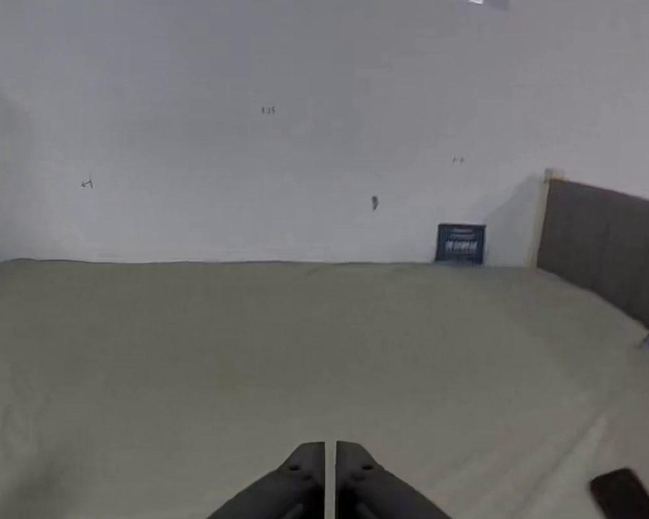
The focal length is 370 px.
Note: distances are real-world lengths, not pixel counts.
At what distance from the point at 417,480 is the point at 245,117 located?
3.425 ft

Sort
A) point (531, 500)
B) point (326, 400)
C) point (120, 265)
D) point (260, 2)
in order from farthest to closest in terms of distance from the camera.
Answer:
point (120, 265), point (260, 2), point (326, 400), point (531, 500)

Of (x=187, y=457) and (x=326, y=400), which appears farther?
(x=326, y=400)

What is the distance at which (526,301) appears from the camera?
2.645ft

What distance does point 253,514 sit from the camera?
0.217 ft

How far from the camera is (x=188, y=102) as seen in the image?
1035mm

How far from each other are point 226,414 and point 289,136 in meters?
0.86

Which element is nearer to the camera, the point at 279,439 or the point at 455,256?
the point at 279,439

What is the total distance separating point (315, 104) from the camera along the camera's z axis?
1061 mm

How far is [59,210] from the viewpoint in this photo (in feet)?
3.61

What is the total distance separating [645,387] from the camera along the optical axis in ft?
1.43

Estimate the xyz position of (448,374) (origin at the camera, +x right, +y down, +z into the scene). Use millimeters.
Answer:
(197, 182, 543)

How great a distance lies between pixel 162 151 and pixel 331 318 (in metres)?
0.78

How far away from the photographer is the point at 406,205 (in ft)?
3.81

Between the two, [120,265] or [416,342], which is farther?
[120,265]

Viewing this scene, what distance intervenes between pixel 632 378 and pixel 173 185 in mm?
1284

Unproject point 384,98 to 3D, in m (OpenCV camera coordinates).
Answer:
(0.184, -0.503, 1.063)

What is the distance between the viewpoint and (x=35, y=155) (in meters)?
1.04

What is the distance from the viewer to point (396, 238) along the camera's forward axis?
3.900ft

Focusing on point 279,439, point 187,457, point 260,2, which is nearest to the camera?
point 187,457

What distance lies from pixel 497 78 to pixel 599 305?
0.79m

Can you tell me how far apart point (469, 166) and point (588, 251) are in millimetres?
470

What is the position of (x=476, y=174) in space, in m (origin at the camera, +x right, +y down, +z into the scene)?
(0.504, -0.290, 1.139)
